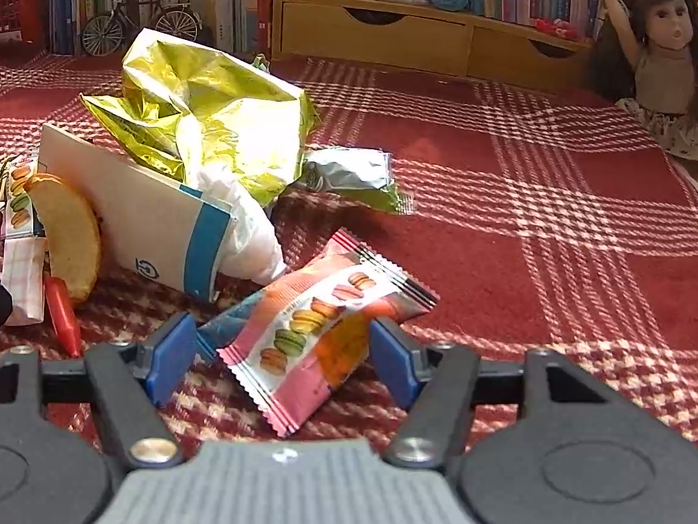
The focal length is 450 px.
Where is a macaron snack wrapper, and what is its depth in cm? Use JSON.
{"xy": [296, 339], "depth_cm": 16.2}
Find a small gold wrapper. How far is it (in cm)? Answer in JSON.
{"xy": [236, 129], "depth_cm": 25.4}
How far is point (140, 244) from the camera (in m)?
0.20
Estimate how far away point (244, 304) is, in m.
0.17
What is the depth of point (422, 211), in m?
0.27
